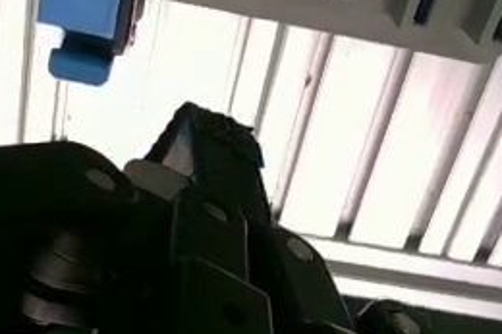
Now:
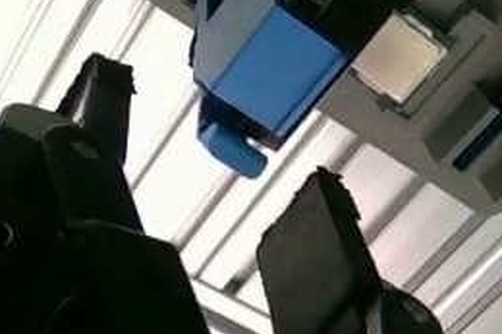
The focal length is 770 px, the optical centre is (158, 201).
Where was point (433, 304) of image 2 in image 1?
[478, 171]
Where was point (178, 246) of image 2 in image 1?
hidden
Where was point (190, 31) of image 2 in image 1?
out of view
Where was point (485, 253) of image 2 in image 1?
out of view
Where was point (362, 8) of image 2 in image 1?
out of view
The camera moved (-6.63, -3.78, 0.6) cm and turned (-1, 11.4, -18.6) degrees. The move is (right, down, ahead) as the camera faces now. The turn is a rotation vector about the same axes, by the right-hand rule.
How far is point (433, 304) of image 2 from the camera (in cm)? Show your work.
Match in image 1: (478, 171)
Lens distortion: small
Corrected for the turn = (478, 171) rotated by (1, -11.4, 18.6) degrees = (308, 234)
Parallax in x = 308 - 433 = -125 px
Pixels from centre = 308 - 158 = 150 px
Depth = (focal length · move right - pixels from centre · move ahead) / parallax = (770 · (-6.63) - 150 · 0.6) / (-125) = (-5105.1 - 90) / (-125) = -5195.1 / (-125) = 41.6 cm
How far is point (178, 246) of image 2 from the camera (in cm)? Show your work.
Match in image 1: hidden, so can't triangulate
Estimated depth ≈ 40.7 cm
